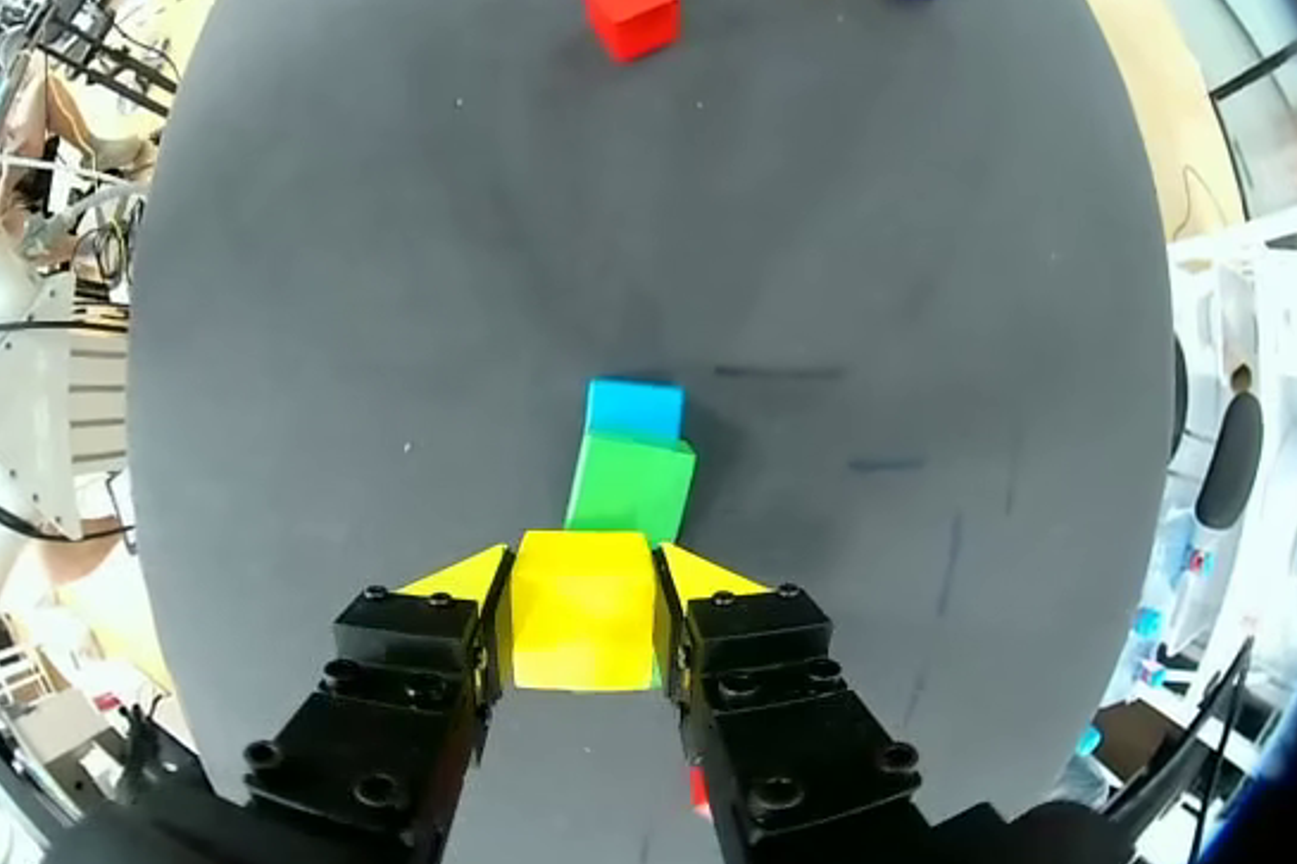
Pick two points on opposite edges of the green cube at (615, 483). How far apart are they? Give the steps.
Physical span ≈ 3.0 cm
Opposite edges: (574, 475), (686, 497)
Span in the image = √((686 − 574)² + (497 − 475)²) = 114 px
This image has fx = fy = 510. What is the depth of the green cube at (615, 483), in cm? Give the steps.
Distance = focal length × physical span / span in the image = 510 × 3.0 / 114 = 13.4 cm
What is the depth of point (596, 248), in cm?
18.8
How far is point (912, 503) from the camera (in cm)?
17.6
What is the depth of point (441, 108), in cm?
19.4
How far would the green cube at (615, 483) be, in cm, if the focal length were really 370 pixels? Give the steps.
Distance = focal length × physical span / span in the image = 370 × 3.0 / 114 = 9.7 cm
